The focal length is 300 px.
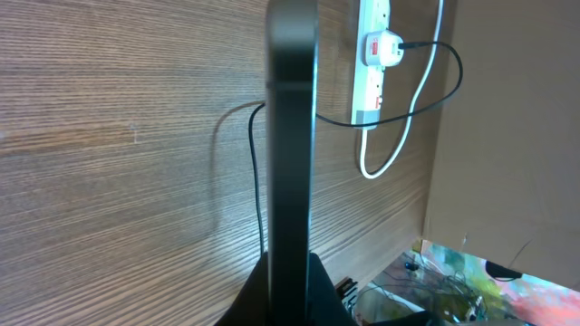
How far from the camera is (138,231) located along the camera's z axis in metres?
0.28

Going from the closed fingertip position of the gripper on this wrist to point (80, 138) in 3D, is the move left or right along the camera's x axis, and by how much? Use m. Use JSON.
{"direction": "left", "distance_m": 0.167}

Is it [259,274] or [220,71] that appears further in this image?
[220,71]

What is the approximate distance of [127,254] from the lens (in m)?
0.27

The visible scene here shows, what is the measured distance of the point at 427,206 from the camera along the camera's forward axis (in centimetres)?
83.7

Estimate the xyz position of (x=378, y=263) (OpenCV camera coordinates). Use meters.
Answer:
(0.204, 0.231, 0.681)

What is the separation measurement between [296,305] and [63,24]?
0.26m

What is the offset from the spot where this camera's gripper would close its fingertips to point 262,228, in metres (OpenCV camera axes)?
(-0.036, 0.051, 0.291)

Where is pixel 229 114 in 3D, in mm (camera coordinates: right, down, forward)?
(-67, -54, 323)

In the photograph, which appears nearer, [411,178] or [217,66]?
[217,66]

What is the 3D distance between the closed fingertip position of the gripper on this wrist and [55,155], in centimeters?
22.3

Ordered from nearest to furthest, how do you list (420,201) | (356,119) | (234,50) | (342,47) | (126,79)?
(126,79) < (234,50) < (342,47) < (356,119) < (420,201)

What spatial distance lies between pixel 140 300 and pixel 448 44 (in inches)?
30.31

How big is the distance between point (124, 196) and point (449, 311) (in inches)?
88.77

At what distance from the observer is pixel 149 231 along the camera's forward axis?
0.28 m

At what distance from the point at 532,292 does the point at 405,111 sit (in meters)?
1.96

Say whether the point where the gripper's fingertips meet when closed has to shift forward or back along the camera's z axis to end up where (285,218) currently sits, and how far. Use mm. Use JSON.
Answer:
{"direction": "back", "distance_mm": 34}

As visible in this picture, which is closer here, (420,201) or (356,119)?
(356,119)

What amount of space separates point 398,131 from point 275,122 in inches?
23.96

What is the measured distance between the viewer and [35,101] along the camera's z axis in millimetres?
209

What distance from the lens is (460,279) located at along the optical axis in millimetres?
2080

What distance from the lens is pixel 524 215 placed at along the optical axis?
67.7cm

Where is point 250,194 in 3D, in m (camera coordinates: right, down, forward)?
(-0.050, 0.038, 0.365)

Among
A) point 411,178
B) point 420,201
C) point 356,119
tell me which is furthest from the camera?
point 420,201

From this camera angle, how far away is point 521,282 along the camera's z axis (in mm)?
1843

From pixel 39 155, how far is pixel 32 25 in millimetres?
90

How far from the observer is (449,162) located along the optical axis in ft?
2.53
